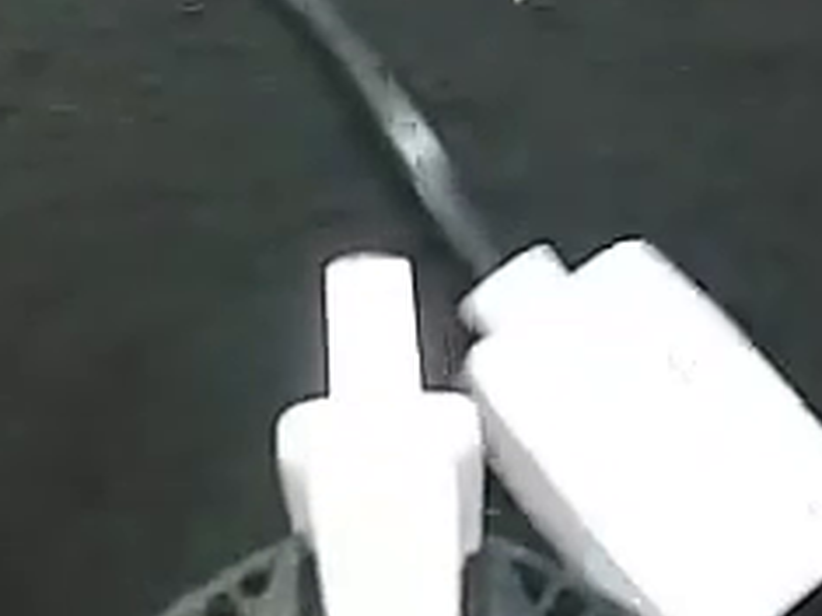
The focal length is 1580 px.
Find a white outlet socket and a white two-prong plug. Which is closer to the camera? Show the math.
White outlet socket: pixel (676, 449), depth ≈ 18.8 cm
White two-prong plug: pixel (383, 488), depth ≈ 12.1 cm
Compare the depths: 12.1 < 18.8
Closer to the camera: white two-prong plug
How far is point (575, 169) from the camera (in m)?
0.221
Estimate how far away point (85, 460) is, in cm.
20.2
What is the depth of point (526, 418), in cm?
19.1
